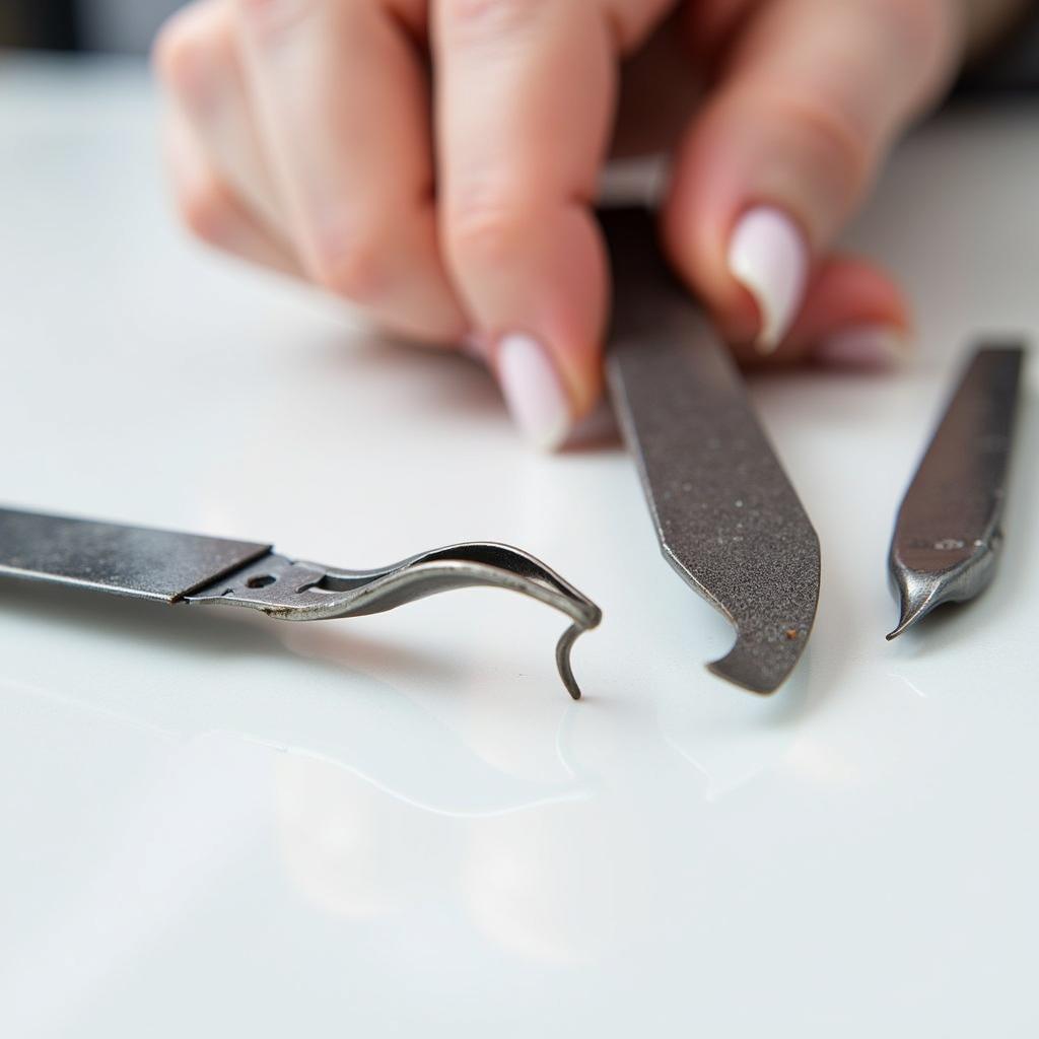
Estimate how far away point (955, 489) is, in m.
0.219
